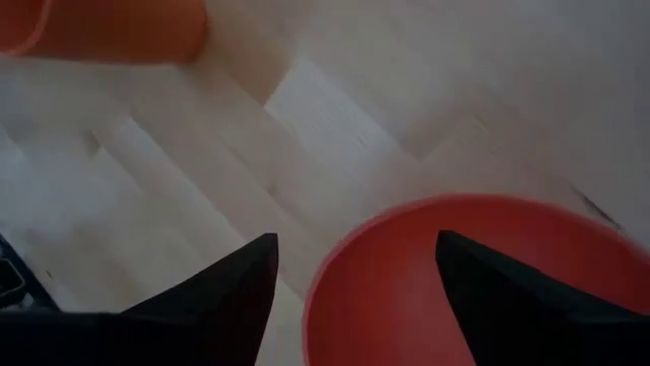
Of the gripper's left or right sides in the wrist camera view, which one lacks the orange cup at pixel column 105, row 31?
Right
Does hugging the left side of the frame give more or less clearance from the orange cup at pixel column 105, row 31 than hugging the right side?
Less
